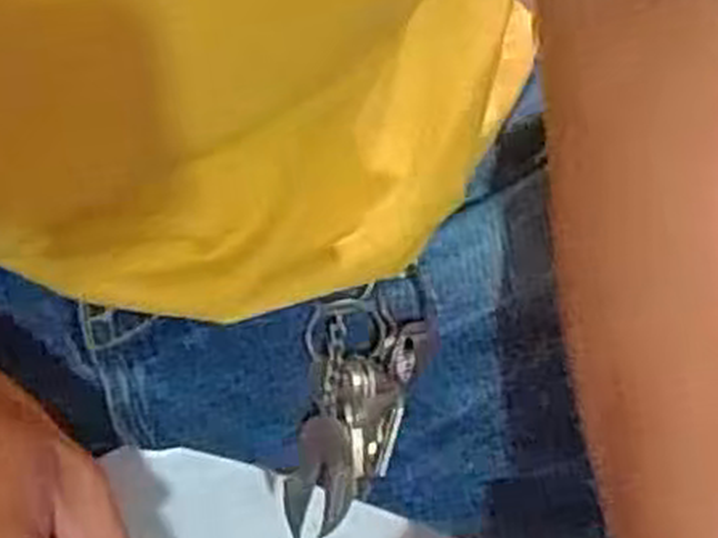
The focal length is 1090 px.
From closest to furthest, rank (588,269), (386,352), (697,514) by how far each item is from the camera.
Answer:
(697,514)
(588,269)
(386,352)

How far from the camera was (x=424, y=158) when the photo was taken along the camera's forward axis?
0.362 metres

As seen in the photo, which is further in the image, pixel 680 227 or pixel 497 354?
pixel 497 354

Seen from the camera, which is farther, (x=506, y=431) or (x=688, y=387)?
(x=506, y=431)

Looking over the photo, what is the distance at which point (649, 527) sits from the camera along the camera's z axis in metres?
0.287

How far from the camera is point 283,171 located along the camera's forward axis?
0.341 metres

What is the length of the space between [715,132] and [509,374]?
12.7cm

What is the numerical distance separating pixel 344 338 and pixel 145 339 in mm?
68

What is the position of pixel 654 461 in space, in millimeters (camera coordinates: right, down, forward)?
(78, 51, 289)

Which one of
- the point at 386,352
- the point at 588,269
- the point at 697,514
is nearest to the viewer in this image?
the point at 697,514

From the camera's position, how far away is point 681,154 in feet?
0.990

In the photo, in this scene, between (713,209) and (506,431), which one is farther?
(506,431)

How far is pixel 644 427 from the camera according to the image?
0.961ft

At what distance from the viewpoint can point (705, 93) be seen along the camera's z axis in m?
0.301

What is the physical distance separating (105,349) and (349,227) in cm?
9.2

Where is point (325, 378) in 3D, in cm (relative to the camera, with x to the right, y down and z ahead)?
(-1.2, 3.8, 38.0)

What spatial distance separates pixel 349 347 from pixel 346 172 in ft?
0.212

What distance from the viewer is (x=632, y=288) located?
30.2cm

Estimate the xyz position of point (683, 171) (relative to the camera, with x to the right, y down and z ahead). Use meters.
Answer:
(0.089, -0.027, 0.301)

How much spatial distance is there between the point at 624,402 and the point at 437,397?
0.343ft

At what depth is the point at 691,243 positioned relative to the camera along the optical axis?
11.72 inches

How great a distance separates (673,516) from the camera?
283mm
